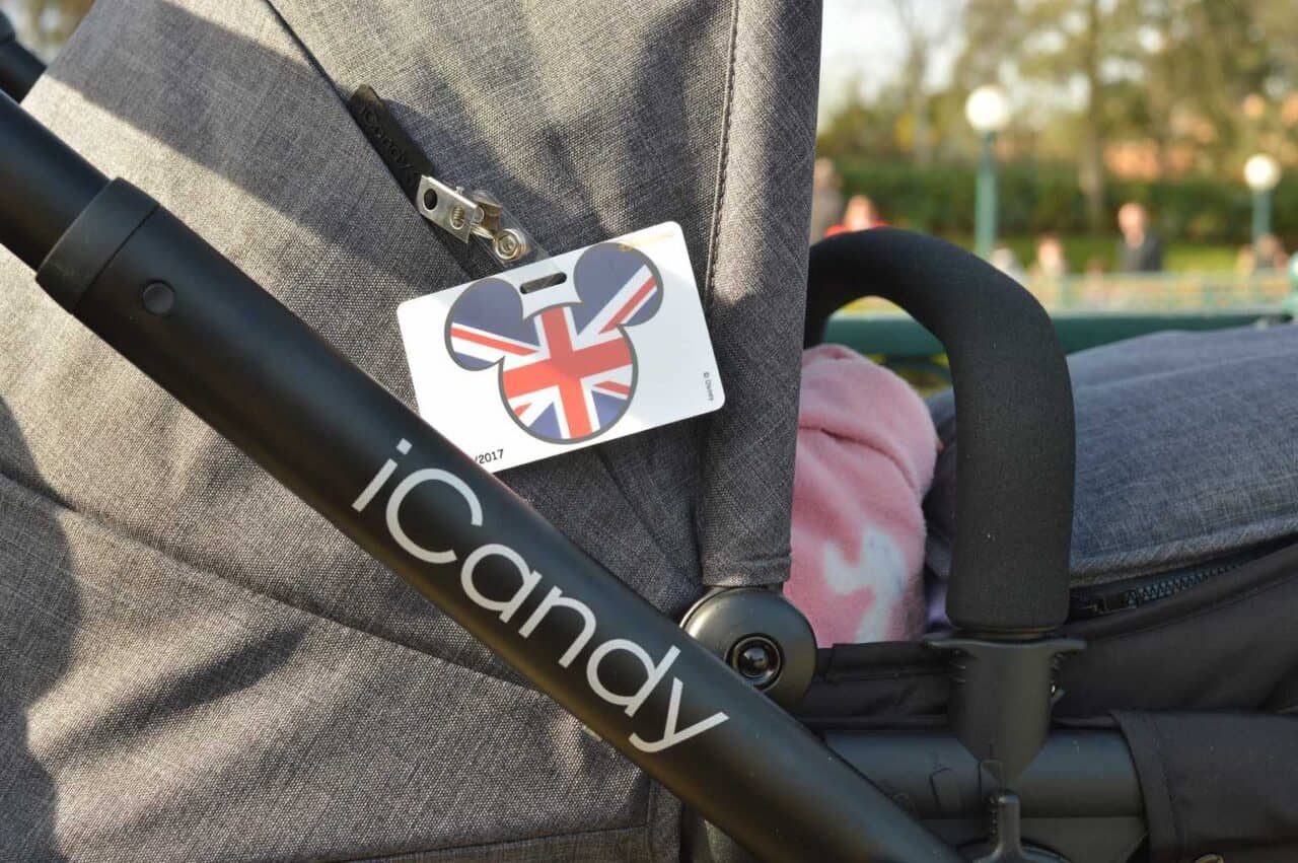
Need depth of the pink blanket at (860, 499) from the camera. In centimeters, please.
66.5

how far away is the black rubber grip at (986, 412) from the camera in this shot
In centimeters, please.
58.8

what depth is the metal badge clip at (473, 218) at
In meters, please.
0.572

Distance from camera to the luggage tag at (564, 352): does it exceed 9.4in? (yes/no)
yes

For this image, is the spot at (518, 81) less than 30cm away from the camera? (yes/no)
no

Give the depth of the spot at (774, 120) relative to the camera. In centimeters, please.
58.8

